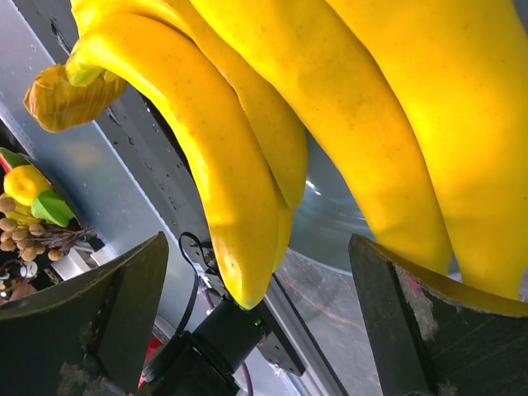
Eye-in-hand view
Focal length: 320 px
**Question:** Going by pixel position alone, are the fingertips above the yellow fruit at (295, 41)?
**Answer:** no

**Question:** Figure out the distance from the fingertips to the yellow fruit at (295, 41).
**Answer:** approximately 87 millimetres

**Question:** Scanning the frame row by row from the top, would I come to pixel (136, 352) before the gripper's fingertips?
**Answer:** no

